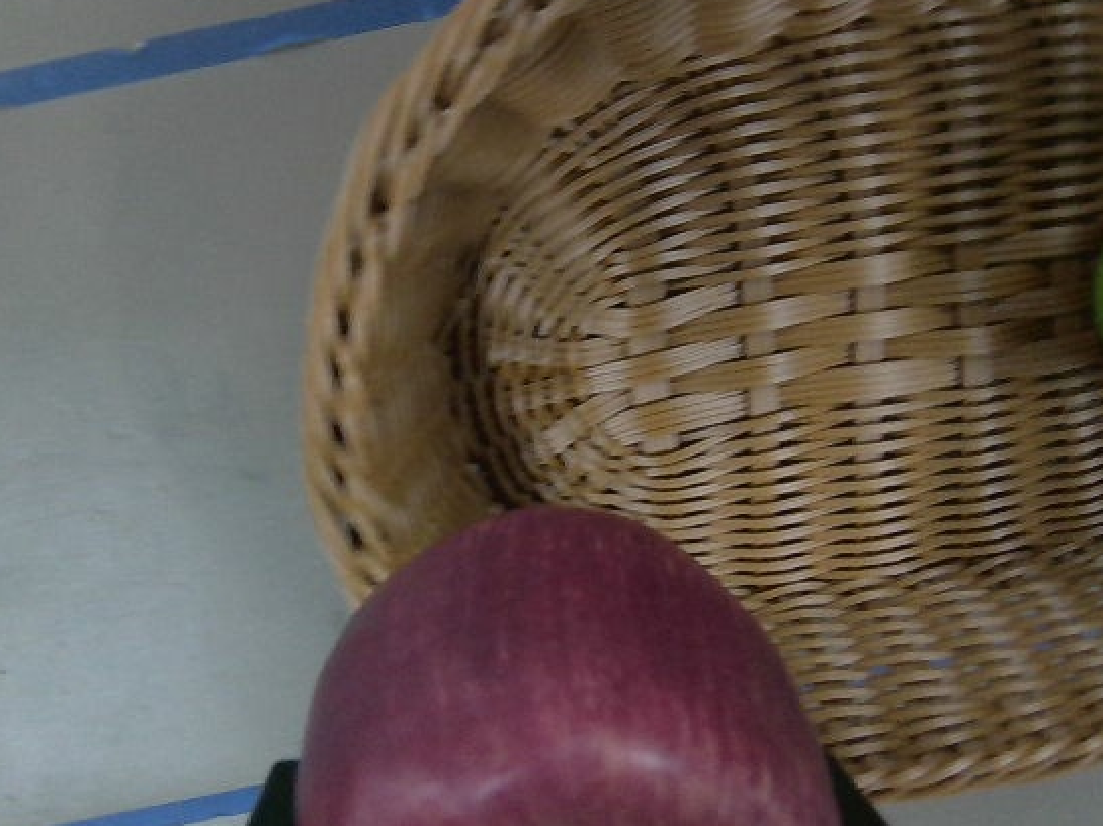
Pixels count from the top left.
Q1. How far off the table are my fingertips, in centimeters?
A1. I'd estimate 14.9 cm.

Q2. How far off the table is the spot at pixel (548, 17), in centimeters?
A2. It's 6.8 cm up.

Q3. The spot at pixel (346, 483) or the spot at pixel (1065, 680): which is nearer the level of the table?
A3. The spot at pixel (1065, 680) is lower.

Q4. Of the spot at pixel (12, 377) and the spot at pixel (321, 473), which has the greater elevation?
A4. It's the spot at pixel (321, 473).

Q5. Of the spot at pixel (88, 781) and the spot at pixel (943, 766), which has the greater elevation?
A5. The spot at pixel (943, 766) is higher.

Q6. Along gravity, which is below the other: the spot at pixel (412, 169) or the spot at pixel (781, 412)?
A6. It's the spot at pixel (781, 412).

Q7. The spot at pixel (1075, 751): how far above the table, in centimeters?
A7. Its height is 6.7 cm.

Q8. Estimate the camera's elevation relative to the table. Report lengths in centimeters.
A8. The camera is at 28.7 cm.

